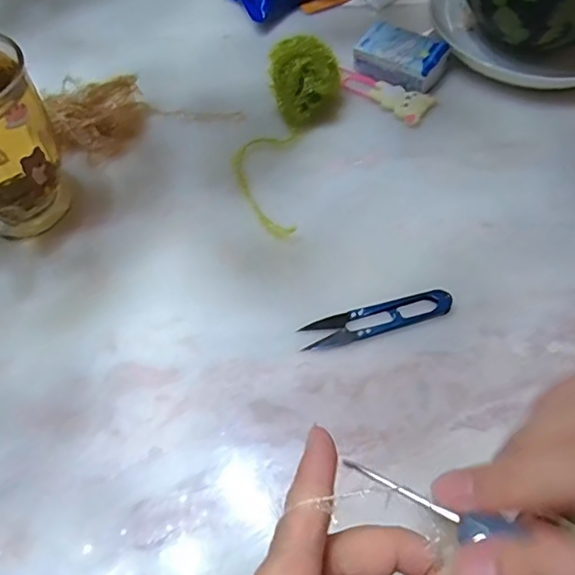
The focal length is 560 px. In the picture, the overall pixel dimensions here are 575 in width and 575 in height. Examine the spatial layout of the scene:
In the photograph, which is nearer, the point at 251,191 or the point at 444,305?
the point at 444,305

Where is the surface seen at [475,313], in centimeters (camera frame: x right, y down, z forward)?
(12.6, 1.7, 37.5)

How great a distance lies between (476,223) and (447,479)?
0.935ft

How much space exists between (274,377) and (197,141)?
0.223 m

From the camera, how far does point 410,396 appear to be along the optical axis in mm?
350

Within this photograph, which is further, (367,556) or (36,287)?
(36,287)

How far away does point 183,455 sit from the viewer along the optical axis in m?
0.333

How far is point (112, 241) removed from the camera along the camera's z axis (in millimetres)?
426

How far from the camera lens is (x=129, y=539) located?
310 millimetres

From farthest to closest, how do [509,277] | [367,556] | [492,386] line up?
[509,277]
[492,386]
[367,556]

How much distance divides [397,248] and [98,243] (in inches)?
8.86

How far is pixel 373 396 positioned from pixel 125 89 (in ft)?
1.092

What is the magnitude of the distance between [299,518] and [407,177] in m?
0.327

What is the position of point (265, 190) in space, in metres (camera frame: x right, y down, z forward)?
(-0.018, -0.077, 0.442)

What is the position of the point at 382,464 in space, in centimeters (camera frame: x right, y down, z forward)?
(5.5, 10.3, 32.6)

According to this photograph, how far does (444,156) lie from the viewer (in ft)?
1.507

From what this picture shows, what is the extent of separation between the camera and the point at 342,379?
356mm

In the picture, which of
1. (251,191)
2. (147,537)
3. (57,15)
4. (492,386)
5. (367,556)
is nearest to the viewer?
(367,556)

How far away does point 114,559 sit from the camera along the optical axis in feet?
0.998

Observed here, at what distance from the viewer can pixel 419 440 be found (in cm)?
33.4

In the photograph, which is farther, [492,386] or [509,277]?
[509,277]

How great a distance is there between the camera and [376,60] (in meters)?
0.499

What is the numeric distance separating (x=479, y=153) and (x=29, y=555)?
0.424 metres
